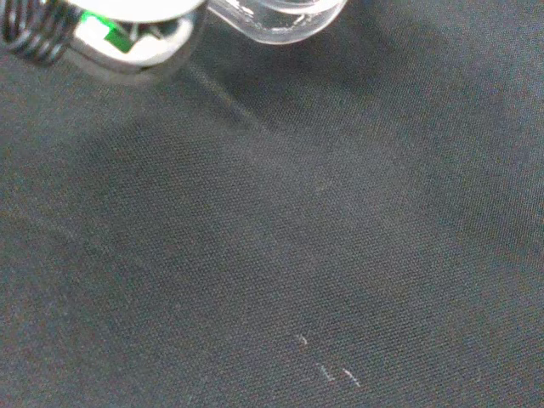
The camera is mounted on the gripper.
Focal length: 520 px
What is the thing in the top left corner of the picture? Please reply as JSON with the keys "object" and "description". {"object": "unclear, possibly part of the gripper", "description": "a shiny, rounded silver and white piece with a green patch and a dark coil beside it"}
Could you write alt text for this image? Close-up of a dark woven surface with a few pale flecks, and shiny and transparent rounded parts along the top edge.
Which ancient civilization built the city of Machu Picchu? The Inca civilization built Machu Picchu in the 15th century.
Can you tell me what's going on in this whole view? The view is mostly filled by a dark, finely woven surface with a few faint creases. Some short pale marks, perhaps bits of thread or lint, show near the bottom. At the top edge there are a shiny rounded part with a dark coil and a clear, rounded piece.
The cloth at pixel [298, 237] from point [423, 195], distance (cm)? around 4.0 cm
